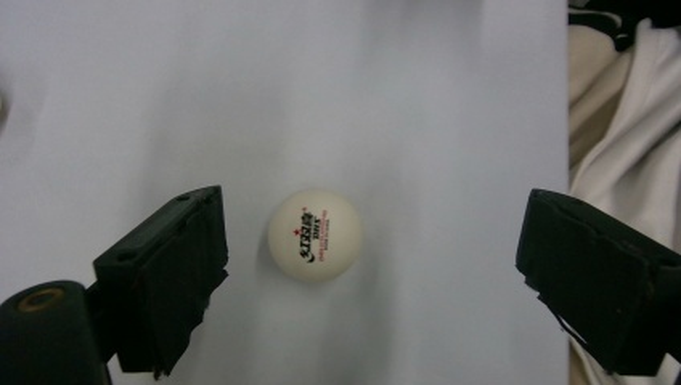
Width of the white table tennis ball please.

1.5 in.

